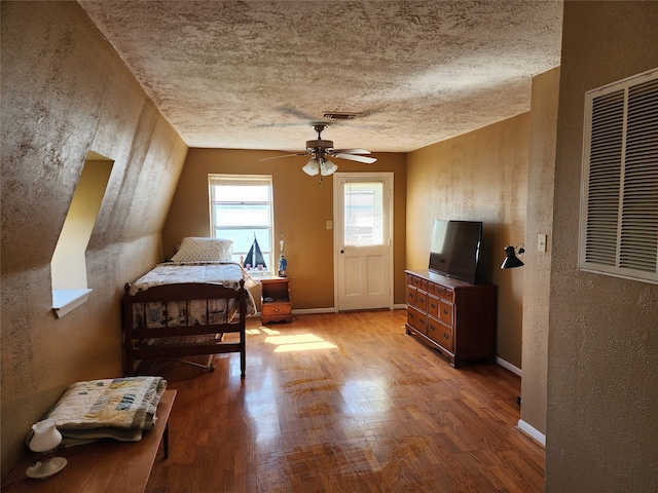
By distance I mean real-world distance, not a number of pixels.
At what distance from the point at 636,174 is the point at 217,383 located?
131 inches

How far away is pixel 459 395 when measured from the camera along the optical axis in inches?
127

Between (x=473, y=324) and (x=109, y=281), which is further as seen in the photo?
(x=473, y=324)

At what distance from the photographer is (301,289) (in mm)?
5742

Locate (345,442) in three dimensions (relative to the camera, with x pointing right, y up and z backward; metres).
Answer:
(0.11, -1.27, -2.56)

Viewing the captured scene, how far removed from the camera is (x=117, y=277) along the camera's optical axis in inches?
128

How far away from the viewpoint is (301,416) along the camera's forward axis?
9.48 feet

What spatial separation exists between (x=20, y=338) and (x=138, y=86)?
5.19 feet

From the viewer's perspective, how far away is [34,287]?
186cm

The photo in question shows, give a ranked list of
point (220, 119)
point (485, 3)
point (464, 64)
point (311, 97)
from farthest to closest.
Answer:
1. point (220, 119)
2. point (311, 97)
3. point (464, 64)
4. point (485, 3)

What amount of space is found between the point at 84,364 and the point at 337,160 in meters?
4.11

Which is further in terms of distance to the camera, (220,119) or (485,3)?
(220,119)

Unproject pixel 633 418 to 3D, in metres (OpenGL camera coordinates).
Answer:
(0.91, -0.52, -1.19)

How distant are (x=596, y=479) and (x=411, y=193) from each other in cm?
470

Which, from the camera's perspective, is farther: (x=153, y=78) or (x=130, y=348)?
(x=130, y=348)

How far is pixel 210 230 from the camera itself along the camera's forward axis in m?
5.34

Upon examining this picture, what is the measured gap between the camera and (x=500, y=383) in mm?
3461

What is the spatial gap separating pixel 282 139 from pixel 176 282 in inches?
78.7

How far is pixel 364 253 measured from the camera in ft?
19.3

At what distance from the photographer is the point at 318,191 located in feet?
18.6

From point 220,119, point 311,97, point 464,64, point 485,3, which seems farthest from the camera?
point 220,119

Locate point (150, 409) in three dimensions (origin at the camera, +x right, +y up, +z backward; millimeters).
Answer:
(-880, -804, -1951)

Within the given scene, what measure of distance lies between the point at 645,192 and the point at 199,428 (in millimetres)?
2801
